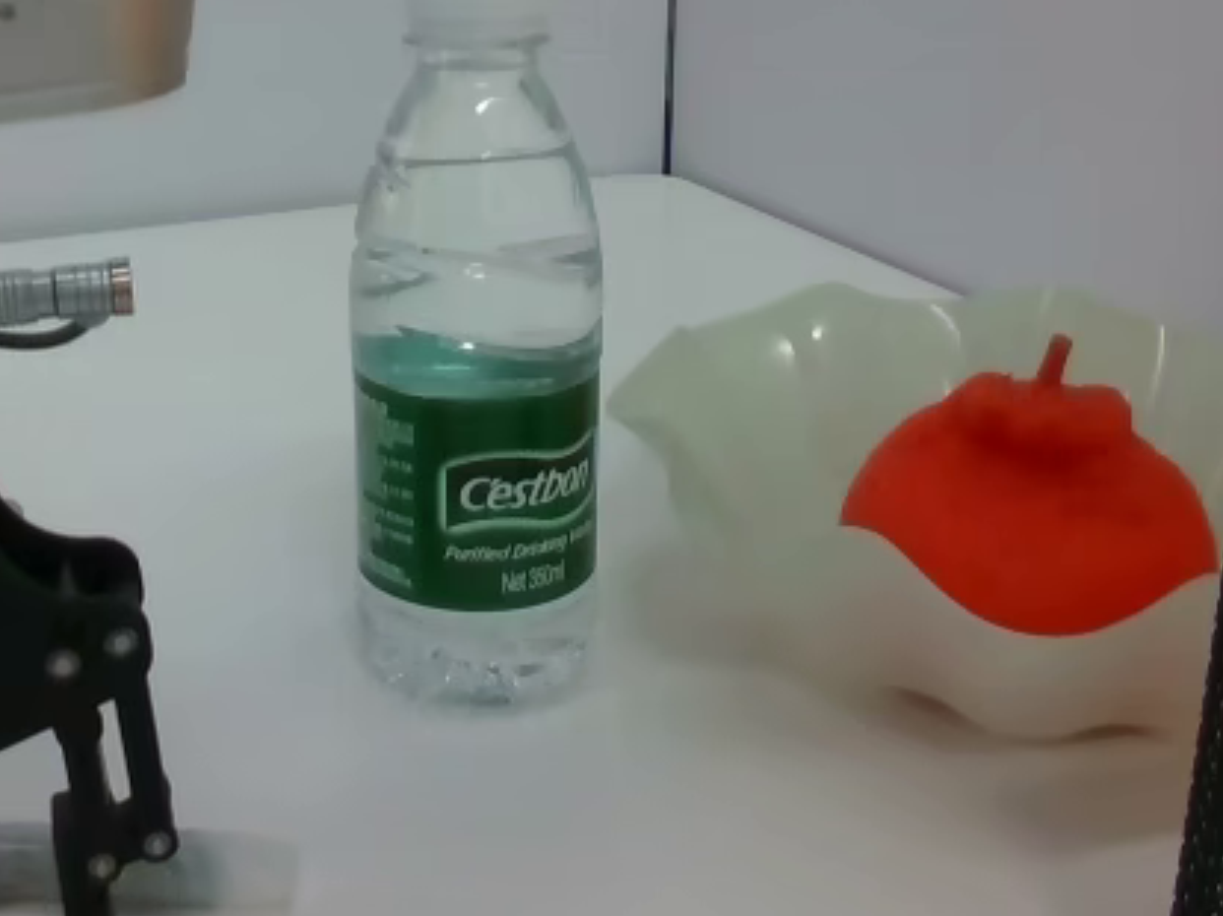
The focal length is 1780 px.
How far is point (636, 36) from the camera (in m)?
0.920
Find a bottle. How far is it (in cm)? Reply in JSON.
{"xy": [480, 367], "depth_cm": 40.2}
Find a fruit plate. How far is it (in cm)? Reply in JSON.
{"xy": [760, 456], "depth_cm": 51.6}
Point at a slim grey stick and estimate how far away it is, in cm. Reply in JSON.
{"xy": [184, 873], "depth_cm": 36.3}
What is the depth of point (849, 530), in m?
0.382
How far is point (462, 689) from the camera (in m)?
0.428
